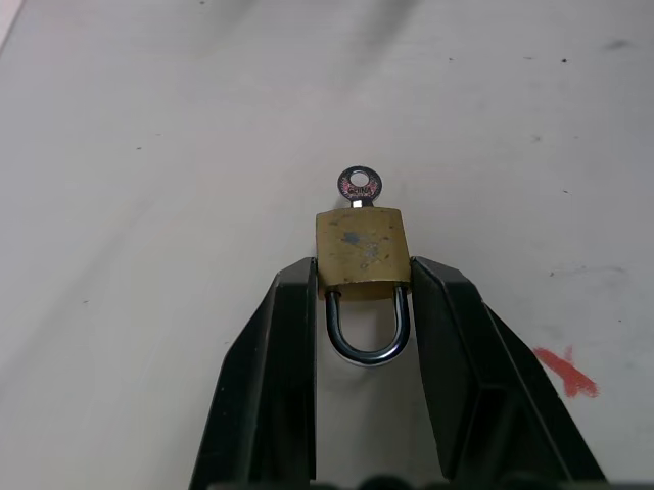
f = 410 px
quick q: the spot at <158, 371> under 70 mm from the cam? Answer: no
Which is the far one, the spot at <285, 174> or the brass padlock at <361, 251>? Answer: the spot at <285, 174>
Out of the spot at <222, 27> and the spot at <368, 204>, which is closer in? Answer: the spot at <368, 204>
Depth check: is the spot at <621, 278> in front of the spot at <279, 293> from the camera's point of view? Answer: no
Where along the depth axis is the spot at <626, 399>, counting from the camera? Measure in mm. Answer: about 91 mm
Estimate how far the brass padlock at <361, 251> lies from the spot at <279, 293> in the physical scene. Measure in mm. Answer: about 25 mm
